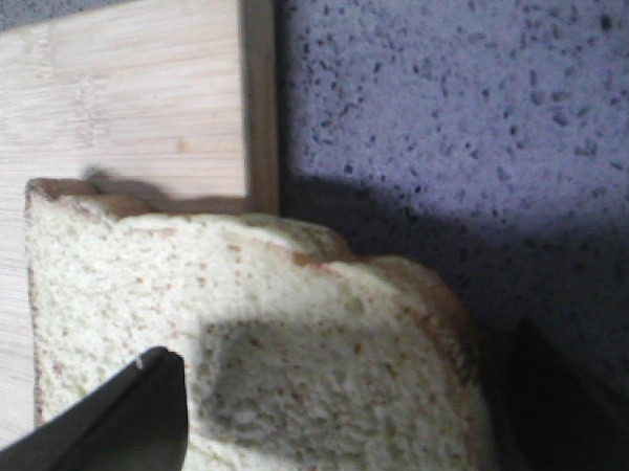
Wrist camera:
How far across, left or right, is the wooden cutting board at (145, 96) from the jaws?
Left by 5.9 centimeters
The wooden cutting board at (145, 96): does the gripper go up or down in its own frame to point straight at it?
Up
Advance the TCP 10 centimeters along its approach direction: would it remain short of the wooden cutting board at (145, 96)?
Nope
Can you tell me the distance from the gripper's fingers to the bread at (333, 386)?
0.3 centimeters
